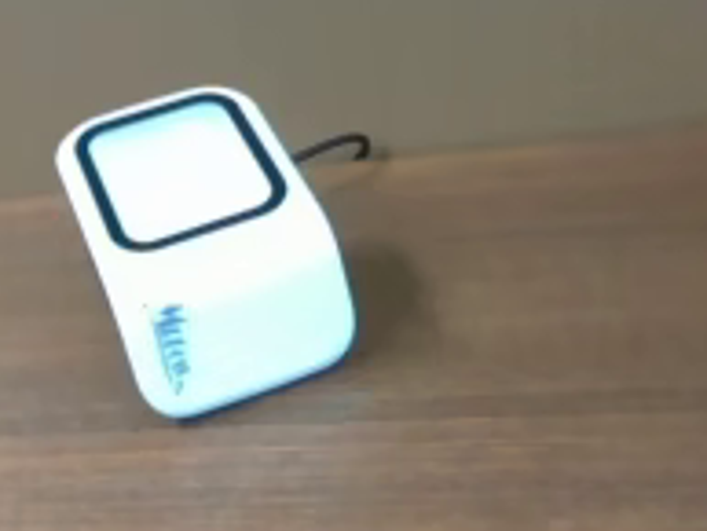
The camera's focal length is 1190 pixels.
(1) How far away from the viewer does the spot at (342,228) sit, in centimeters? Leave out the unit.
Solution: 57.4
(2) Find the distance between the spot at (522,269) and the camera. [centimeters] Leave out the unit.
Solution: 51.3
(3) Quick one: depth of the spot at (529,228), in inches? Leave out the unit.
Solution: 21.3
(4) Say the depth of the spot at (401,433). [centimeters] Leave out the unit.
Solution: 42.8
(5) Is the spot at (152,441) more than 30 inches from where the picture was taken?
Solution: No
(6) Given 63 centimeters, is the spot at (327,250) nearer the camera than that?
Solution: Yes
